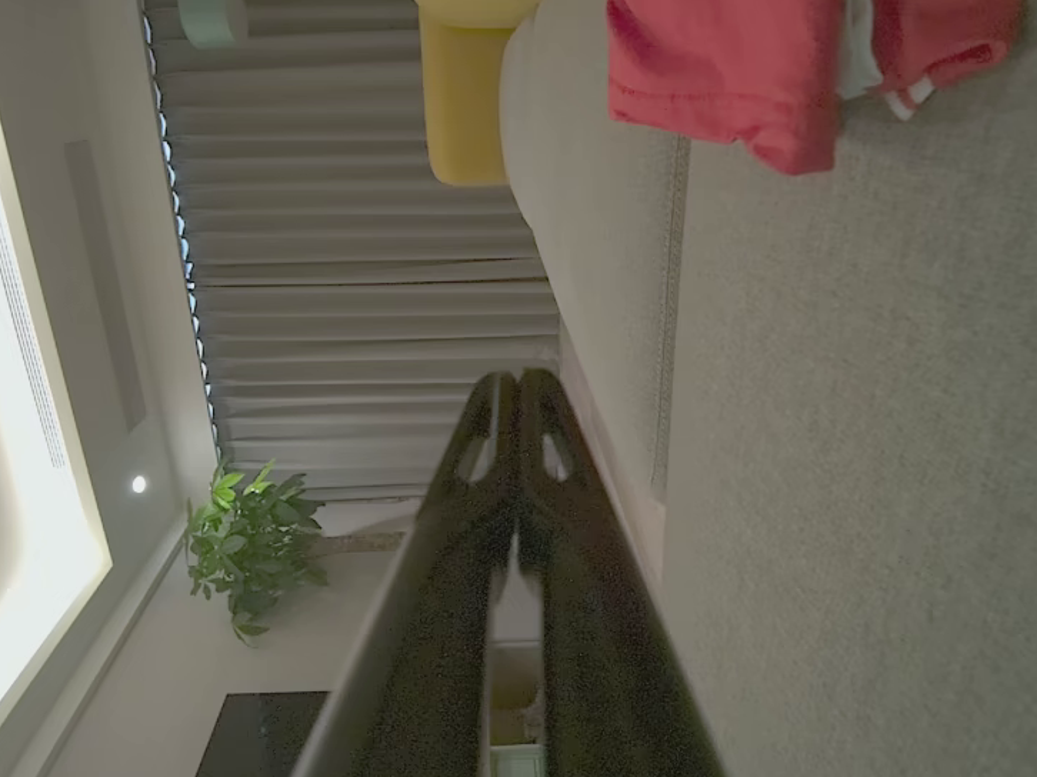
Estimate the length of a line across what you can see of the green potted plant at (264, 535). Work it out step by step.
Actual span: about 69.5 cm
Opposite edges: (193, 593), (309, 500)
Span in the image = sqrt((309 - 193)^2 + (593 - 500)^2) = 149 px
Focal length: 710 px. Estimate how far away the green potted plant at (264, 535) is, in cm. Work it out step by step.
Depth = focal length * actual span / span in the image = 710 * 69.5 / 149 = 331.2 cm
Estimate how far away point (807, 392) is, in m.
0.233
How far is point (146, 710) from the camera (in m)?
2.833
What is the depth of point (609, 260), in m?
0.673
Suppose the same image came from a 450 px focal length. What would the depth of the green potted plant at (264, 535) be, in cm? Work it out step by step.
Depth = focal length * actual span / span in the image = 450 * 69.5 / 149 = 209.9 cm
